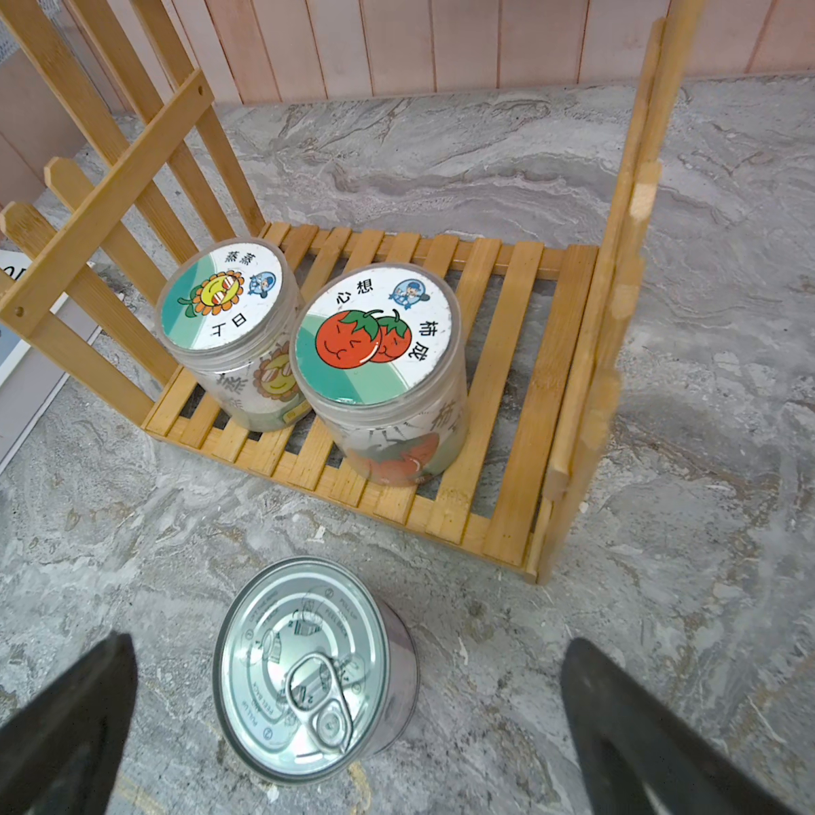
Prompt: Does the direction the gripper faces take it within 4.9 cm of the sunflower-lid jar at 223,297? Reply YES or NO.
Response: NO

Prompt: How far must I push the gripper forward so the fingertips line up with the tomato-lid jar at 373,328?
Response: approximately 146 mm

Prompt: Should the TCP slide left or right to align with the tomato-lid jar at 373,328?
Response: right

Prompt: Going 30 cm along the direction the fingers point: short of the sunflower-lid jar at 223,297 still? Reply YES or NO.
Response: NO

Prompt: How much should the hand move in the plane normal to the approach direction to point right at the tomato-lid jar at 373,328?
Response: 11 mm right; 20 mm up

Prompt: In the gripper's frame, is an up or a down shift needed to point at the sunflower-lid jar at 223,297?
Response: up

